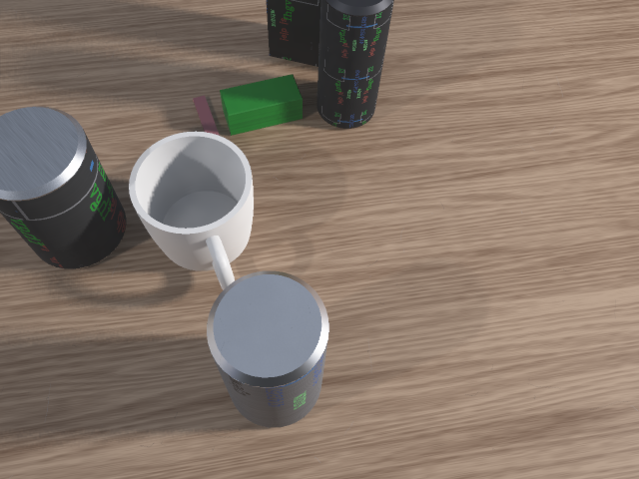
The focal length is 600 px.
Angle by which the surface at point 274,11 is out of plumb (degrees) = 0
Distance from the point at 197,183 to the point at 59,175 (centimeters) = 13
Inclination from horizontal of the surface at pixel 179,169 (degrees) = 86
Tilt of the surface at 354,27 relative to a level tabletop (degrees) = 90
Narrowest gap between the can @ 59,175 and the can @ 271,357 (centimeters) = 13
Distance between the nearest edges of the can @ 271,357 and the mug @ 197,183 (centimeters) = 3
